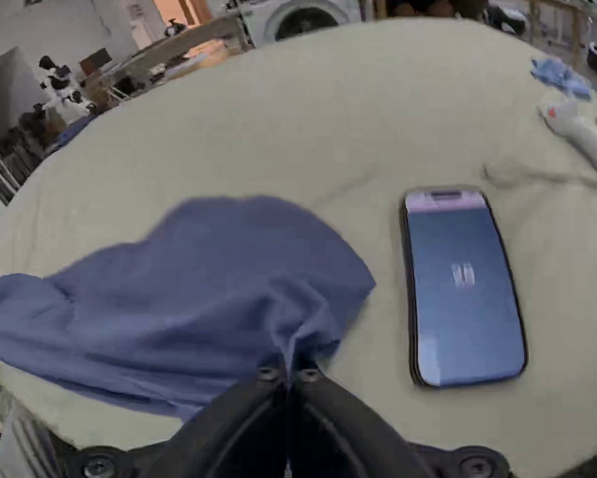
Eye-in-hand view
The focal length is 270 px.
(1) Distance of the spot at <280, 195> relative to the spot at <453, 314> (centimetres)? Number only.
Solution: 17.9
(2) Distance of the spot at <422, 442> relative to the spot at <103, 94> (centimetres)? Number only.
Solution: 540.9
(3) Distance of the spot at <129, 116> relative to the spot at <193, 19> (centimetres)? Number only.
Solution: 607.6
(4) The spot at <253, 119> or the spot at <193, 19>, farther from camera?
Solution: spot at <193, 19>
